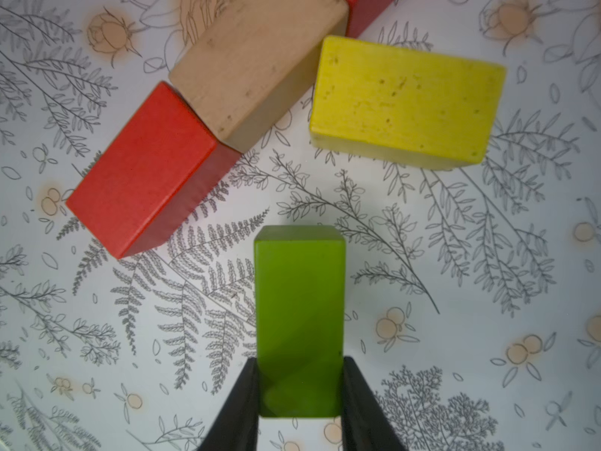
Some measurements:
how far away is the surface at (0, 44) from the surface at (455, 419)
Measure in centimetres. My estimate is 28.6 centimetres.
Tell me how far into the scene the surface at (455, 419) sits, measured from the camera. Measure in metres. It's about 0.128 metres away.
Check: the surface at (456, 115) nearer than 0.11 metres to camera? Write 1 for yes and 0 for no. 1
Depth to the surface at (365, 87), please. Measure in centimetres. Around 8.7 centimetres.
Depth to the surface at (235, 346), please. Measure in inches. The camera is 5.1 inches from the surface at (235, 346).
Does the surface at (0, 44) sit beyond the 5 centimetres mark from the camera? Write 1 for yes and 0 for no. 1
